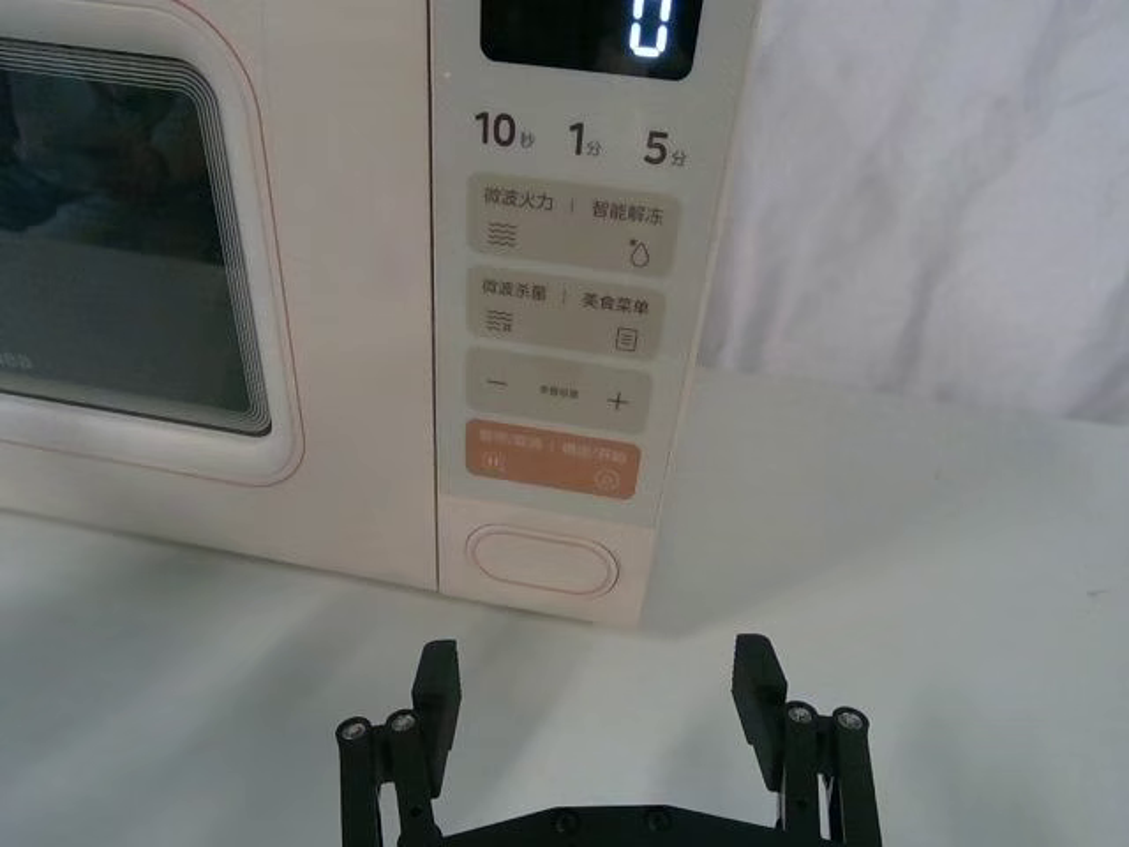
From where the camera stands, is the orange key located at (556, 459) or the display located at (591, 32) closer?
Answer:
The closer one is the display.
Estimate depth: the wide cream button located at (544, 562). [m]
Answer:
The wide cream button located at (544, 562) sits about 0.26 m away.
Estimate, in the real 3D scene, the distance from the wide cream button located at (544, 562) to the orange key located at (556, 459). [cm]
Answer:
That's roughly 5 cm.
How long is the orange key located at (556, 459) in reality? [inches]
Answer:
About 2 in, I think.
